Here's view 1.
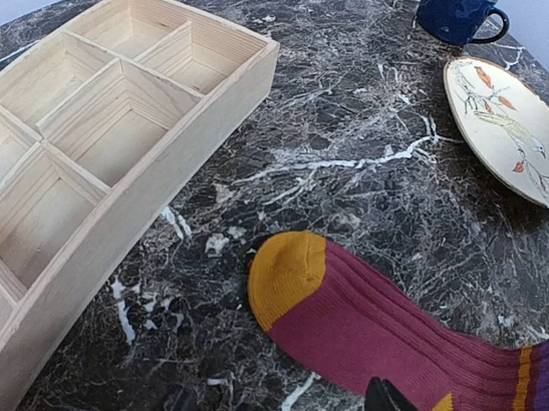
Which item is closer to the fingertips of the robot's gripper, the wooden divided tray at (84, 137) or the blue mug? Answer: wooden divided tray
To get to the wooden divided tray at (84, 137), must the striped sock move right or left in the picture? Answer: left
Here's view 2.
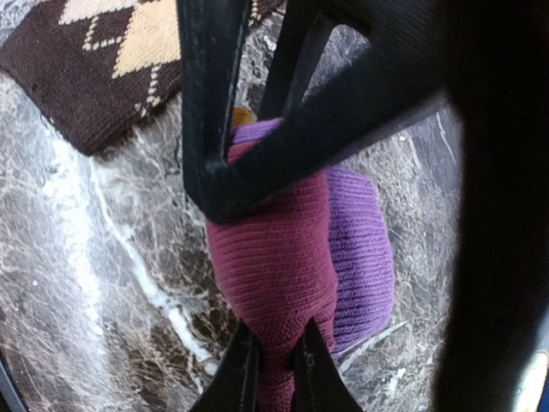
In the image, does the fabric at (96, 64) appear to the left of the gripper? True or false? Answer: true
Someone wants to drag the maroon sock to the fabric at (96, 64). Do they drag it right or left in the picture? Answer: left
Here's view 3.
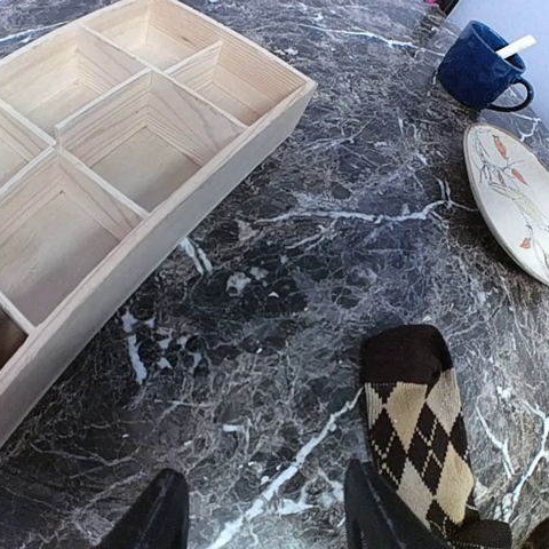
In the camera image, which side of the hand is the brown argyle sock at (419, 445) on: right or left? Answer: right
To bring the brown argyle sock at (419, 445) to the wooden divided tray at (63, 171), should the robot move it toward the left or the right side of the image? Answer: left
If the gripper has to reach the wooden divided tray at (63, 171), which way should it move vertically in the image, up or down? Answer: up
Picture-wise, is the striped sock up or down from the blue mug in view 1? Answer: down
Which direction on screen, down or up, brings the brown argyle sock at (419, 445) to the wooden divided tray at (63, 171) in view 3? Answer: up
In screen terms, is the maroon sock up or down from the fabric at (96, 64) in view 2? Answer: down
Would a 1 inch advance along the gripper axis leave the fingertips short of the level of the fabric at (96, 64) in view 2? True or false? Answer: true
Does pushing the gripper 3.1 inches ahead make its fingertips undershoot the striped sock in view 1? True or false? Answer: false
